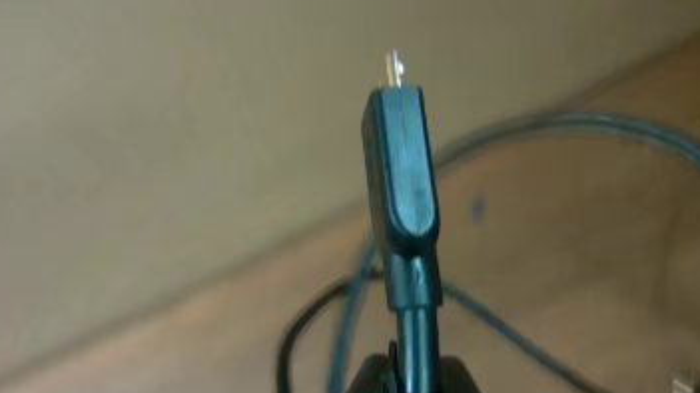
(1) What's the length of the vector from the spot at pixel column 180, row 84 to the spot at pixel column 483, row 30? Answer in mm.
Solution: That's roughly 188 mm.
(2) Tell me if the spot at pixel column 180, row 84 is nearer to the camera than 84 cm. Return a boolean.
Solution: true
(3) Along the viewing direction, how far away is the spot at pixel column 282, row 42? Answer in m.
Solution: 0.361 m.
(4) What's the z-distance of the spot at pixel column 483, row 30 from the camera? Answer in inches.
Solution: The depth is 15.9 in.
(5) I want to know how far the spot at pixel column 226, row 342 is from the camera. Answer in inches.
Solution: Looks like 19.0 in.
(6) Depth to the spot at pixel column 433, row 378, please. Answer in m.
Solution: Close to 0.083 m.
